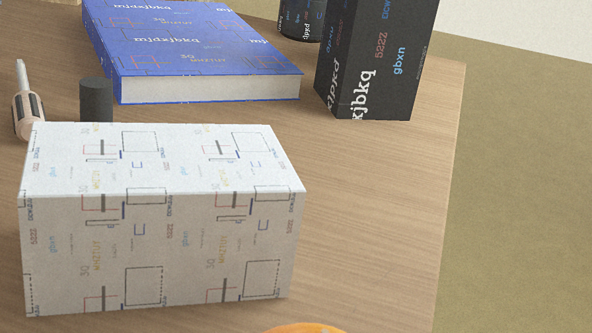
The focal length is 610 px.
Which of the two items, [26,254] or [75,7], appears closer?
[26,254]

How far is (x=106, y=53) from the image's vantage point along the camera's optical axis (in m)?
0.534

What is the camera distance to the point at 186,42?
1.911 ft

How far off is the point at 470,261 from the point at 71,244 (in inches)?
72.34

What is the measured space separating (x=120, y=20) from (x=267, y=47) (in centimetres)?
15.2

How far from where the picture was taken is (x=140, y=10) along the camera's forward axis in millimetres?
658

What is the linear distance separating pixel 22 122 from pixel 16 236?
0.108 metres

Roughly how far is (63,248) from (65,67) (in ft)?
1.087

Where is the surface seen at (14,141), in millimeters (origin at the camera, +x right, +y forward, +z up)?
(-193, 420, 17)

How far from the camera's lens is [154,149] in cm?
30.0

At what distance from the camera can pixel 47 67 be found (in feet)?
1.788

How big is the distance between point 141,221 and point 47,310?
2.43 inches

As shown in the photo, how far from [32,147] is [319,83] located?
33.4 cm

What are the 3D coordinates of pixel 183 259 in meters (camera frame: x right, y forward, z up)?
(-0.053, 0.286, -0.044)

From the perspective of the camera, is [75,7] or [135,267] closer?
[135,267]

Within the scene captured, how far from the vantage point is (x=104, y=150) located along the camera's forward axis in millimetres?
292

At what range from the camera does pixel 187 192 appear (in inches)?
10.61

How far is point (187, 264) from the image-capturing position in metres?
0.288

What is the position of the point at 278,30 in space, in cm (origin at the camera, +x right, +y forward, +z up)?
(-2.1, 73.9, 16.5)

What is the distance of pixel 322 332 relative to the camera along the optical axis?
0.194 meters

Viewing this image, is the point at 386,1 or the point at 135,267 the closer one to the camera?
the point at 135,267

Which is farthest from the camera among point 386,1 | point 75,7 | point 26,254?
point 75,7

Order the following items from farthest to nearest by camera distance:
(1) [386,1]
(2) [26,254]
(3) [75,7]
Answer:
(3) [75,7] → (1) [386,1] → (2) [26,254]
